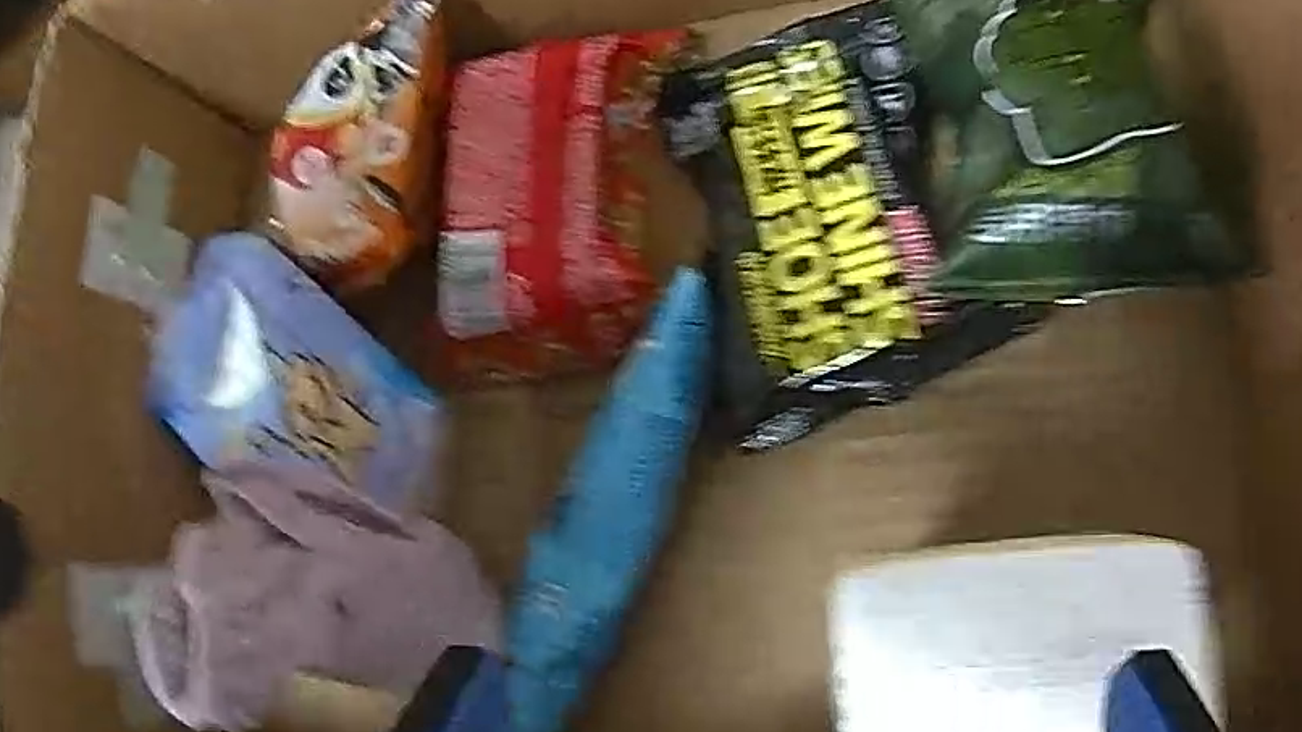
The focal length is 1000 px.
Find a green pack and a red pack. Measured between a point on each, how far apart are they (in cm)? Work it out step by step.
Green pack: pixel (1066, 183), depth ~ 21.2 cm
Red pack: pixel (546, 272), depth ~ 26.2 cm
Difference across the image ~ 12.8 cm
Depth difference = 26.2 - 21.2 = 5.0 cm
Straight-line distance = sqrt(difference across the image**2 + depth difference**2) = sqrt(12.8**2 + 5.0**2) = 13.7 cm
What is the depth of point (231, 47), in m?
0.272
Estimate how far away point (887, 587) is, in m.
0.168
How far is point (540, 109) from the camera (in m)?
0.268
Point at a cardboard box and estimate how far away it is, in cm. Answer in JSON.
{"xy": [1255, 424], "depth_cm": 24.0}
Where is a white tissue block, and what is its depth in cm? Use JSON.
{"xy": [968, 658], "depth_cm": 16.3}
